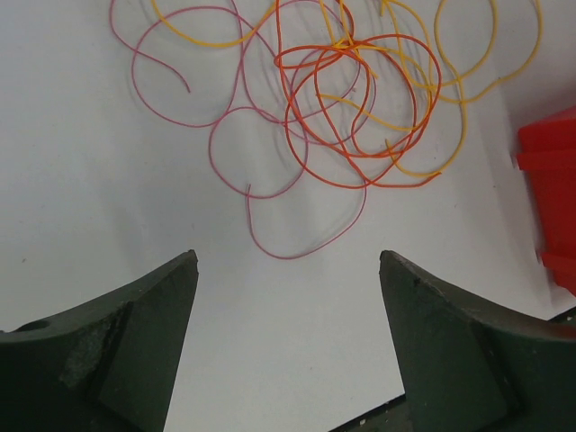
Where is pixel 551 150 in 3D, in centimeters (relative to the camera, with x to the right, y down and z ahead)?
(19.4, -5.1, 26.0)

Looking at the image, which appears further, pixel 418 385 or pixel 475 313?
pixel 418 385

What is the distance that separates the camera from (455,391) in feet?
0.271

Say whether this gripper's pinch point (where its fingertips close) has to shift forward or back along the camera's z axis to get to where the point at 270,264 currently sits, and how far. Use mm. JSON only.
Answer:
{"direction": "forward", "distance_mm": 112}

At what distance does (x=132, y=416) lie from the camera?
0.295 ft

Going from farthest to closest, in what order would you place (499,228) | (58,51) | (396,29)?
(499,228), (396,29), (58,51)

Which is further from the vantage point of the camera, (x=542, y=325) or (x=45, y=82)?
(x=45, y=82)

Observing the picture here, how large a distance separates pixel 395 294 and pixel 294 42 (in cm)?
19.8

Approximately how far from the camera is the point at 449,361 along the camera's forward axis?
0.086m

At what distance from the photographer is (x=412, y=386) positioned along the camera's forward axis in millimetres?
112

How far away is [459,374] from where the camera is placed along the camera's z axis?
0.264 feet

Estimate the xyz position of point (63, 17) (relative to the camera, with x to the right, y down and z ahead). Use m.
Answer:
(-0.143, -0.126, 0.219)

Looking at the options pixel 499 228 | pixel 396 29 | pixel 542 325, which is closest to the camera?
pixel 542 325

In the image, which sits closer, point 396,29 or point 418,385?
point 418,385

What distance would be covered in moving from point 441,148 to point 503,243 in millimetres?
101

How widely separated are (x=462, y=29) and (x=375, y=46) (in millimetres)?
77

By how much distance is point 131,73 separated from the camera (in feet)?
0.753

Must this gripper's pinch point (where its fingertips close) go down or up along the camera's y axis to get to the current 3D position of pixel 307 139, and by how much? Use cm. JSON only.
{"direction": "up", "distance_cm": 7.5}

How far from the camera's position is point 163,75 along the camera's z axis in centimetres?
23.4

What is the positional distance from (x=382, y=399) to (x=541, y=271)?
0.181 meters

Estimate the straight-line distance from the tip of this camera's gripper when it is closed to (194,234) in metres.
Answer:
0.119

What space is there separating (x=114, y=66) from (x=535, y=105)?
1.079 feet

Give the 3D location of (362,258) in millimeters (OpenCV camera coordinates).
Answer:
(56, 31, 276)

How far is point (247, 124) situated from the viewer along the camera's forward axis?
248 millimetres

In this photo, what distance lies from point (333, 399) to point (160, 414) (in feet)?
0.678

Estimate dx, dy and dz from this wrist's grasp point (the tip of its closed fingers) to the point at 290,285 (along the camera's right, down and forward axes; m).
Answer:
(0.001, 0.033, 0.116)

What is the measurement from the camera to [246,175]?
0.825 ft
